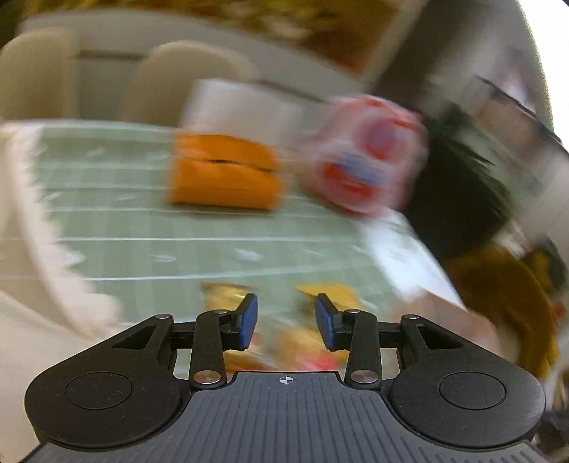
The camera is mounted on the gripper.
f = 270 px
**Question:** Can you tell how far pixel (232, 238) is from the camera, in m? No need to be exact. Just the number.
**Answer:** 0.32

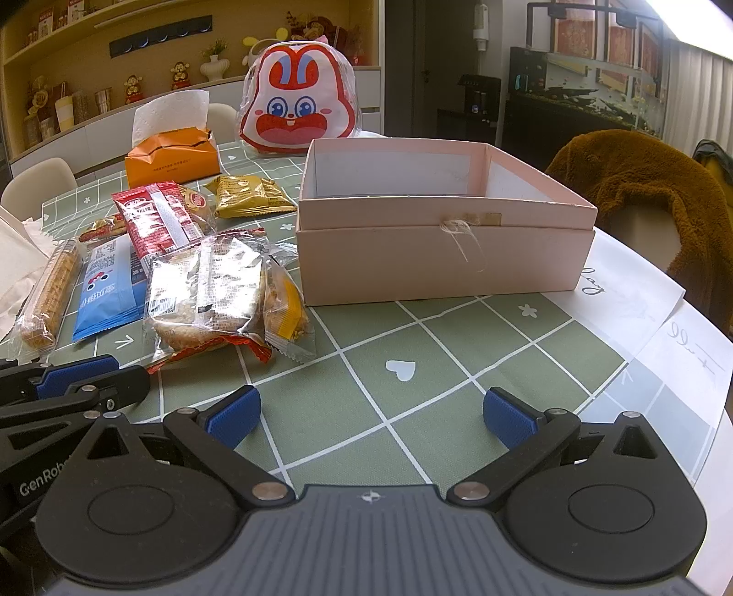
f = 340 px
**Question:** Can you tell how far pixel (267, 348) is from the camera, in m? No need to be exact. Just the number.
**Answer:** 0.17

